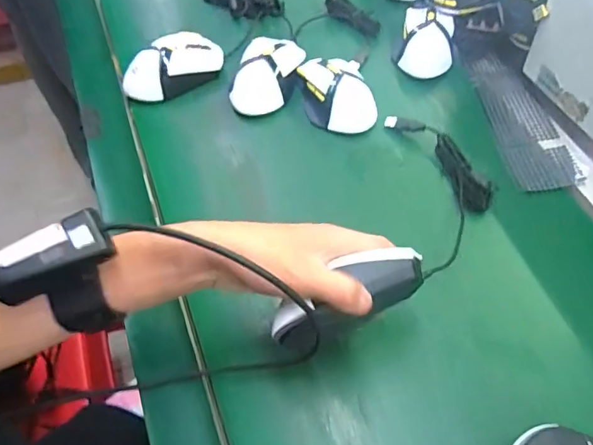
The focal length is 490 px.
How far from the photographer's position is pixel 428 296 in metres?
0.442

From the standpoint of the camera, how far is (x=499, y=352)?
41.6cm

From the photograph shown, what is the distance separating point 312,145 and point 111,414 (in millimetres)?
380

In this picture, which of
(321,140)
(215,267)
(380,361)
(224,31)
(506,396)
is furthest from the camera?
(224,31)

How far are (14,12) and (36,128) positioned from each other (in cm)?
95.2

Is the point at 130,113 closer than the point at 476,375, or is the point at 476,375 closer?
the point at 476,375

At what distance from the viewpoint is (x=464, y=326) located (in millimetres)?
429

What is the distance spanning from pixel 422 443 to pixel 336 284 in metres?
0.184

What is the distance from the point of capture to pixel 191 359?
16.87 inches

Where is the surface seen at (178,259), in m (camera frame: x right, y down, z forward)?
(-0.079, 0.025, 0.337)

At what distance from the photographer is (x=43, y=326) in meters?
0.341

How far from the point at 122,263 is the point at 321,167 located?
297mm

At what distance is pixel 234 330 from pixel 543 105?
44.2 cm

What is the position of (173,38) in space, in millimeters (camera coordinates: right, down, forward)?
(-147, -222, 624)

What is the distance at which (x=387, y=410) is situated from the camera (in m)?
0.414

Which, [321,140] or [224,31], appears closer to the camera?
[321,140]

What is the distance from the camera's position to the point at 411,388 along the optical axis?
0.417 m

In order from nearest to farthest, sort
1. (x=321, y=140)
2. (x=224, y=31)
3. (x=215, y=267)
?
1. (x=215, y=267)
2. (x=321, y=140)
3. (x=224, y=31)

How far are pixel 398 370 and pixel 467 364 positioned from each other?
2.40 inches

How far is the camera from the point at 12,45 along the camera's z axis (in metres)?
2.143

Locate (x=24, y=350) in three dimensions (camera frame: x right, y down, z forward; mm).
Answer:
(-186, 89, 349)

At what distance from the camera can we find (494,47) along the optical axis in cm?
61.9
